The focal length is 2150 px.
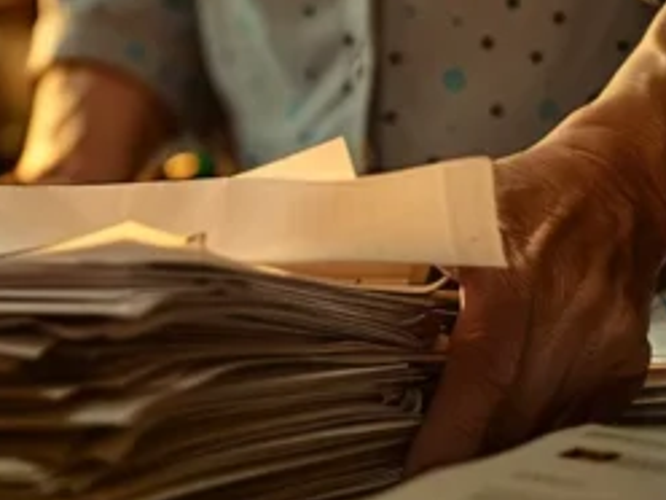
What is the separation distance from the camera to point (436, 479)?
0.57m

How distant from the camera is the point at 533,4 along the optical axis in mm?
1202

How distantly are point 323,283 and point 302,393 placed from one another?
3 cm

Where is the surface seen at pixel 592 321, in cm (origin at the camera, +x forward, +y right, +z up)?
(76, 9, -2)

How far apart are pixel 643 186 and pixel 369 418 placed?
178 mm

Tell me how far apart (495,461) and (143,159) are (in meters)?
0.79

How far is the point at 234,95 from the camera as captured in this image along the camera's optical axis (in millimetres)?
1369

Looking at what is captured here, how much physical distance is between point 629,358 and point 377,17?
19.5 inches

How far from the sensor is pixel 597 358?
30.2 inches

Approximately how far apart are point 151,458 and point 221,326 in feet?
0.15

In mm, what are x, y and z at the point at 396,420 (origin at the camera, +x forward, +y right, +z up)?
(715, 19, -55)

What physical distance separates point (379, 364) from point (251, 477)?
0.25 ft

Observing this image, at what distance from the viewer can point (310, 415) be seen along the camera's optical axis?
666 millimetres

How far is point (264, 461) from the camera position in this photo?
0.65 metres

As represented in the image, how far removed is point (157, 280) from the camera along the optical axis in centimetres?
57

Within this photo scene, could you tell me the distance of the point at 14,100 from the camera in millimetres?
2671

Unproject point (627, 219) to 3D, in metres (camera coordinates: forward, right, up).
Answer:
(0.80, 0.10, 0.01)

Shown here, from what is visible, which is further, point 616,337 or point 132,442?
point 616,337

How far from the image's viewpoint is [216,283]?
595 millimetres

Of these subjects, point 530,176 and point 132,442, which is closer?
point 132,442
